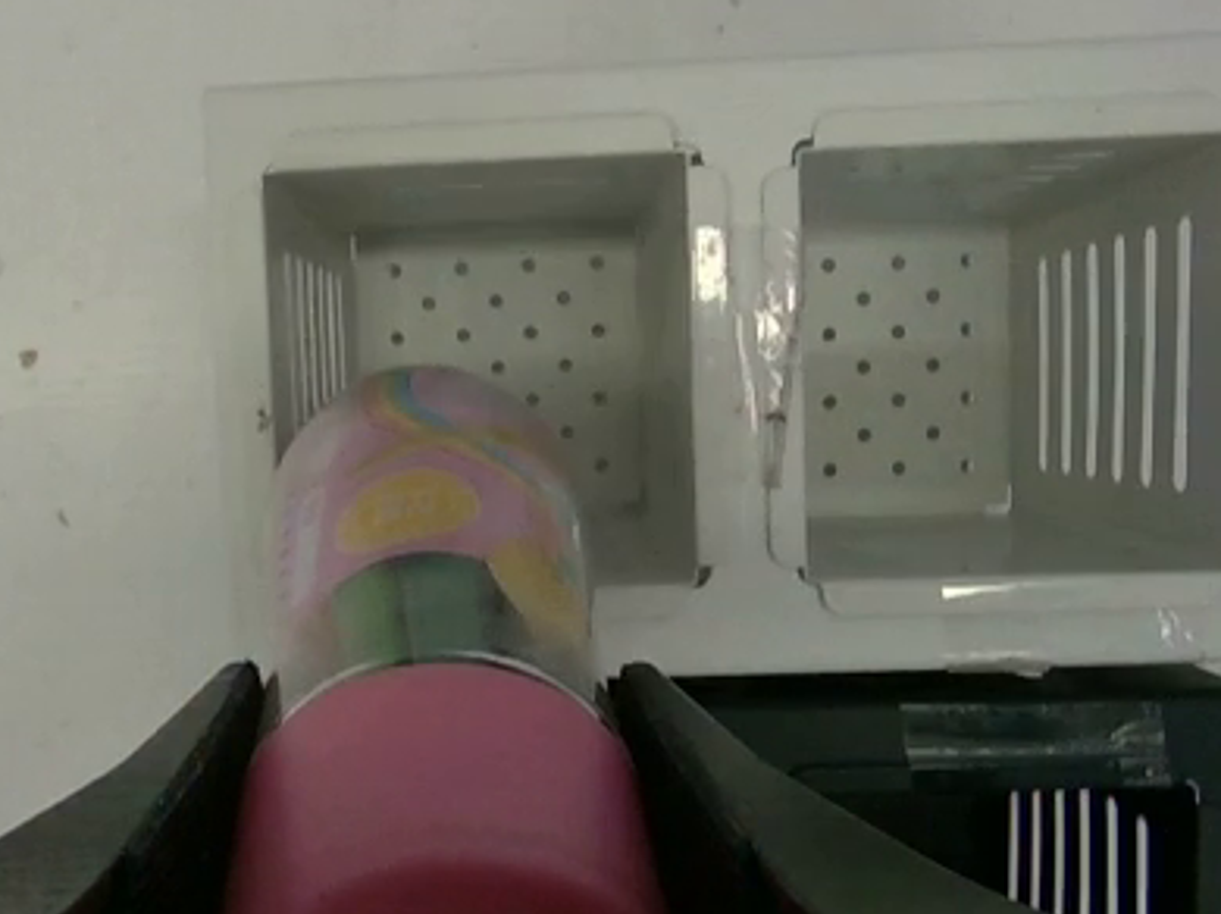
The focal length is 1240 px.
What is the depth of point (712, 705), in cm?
22.0
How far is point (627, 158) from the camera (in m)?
0.211
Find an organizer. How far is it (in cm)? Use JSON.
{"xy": [909, 355], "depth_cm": 31.6}
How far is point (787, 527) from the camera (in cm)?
21.5
